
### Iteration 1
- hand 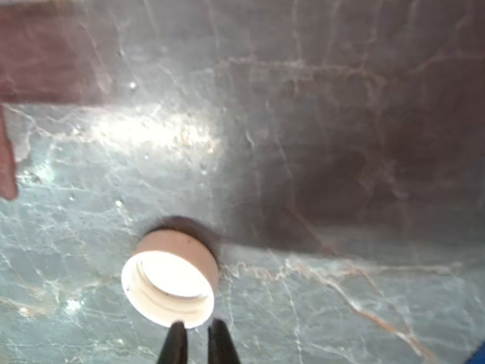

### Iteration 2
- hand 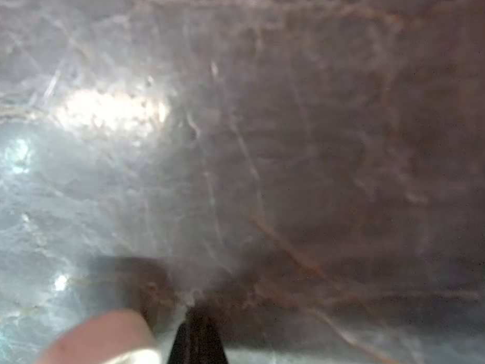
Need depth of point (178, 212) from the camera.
77 mm
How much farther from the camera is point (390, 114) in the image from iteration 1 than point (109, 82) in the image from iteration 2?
31 mm
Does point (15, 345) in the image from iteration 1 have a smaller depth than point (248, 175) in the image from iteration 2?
no
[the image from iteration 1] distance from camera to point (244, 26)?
85 mm
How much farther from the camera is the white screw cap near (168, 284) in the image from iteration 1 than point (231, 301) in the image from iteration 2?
38 mm
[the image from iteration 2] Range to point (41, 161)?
72 mm
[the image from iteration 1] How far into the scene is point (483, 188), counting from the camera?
99 mm
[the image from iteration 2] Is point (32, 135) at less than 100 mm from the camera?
yes
